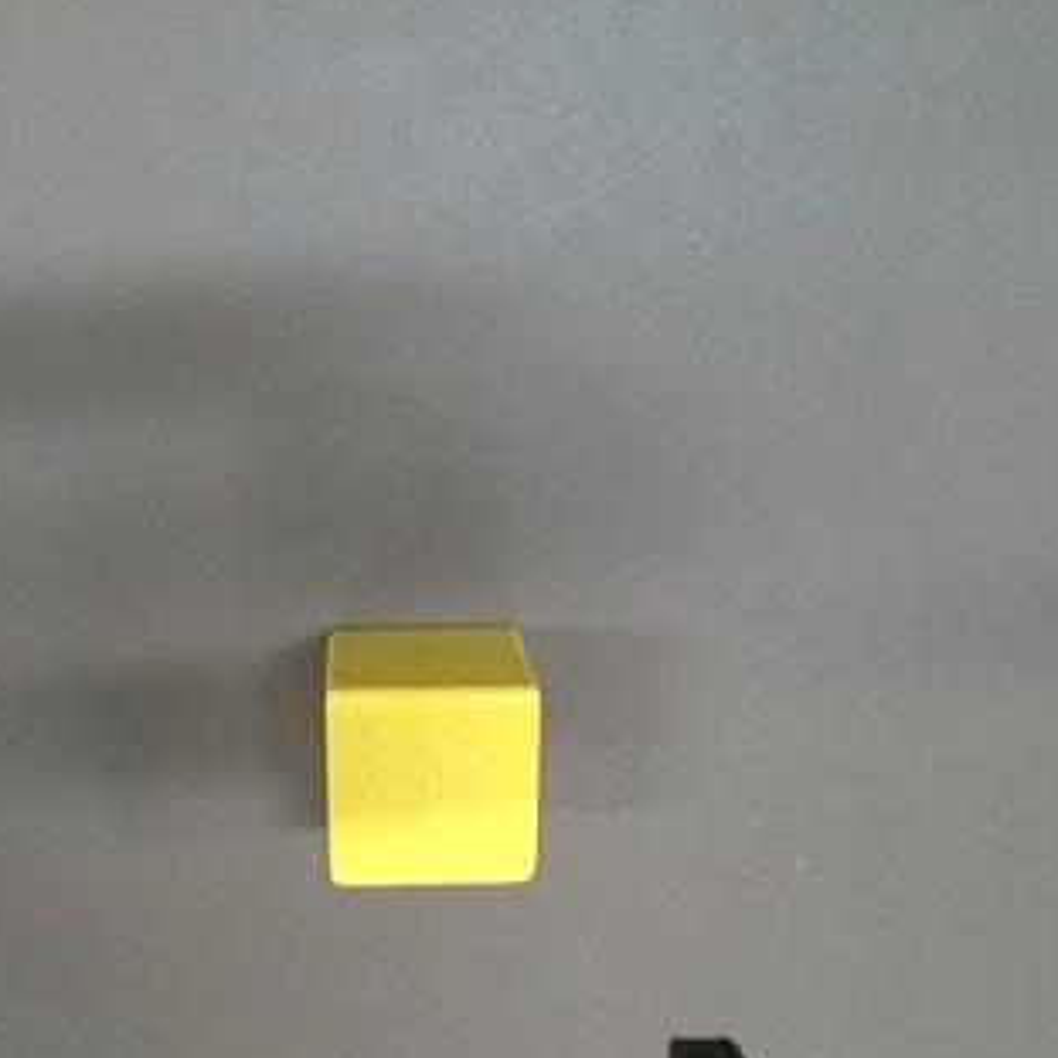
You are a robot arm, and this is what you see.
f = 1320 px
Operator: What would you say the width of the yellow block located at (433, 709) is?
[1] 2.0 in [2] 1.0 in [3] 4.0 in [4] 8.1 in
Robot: 1
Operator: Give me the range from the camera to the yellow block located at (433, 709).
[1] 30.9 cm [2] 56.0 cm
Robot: 1
